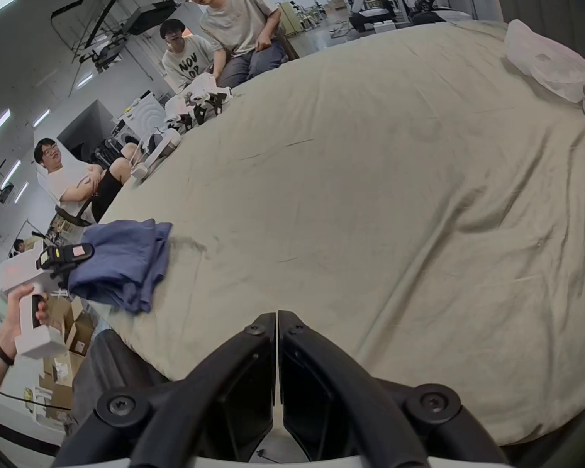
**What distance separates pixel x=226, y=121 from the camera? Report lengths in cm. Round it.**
61 centimeters

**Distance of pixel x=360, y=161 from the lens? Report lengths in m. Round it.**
0.26 meters

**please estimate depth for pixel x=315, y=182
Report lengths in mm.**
272 millimeters

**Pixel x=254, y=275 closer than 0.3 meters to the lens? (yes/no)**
Yes

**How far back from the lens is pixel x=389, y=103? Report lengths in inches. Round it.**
12 inches

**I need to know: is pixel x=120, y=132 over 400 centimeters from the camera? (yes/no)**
No

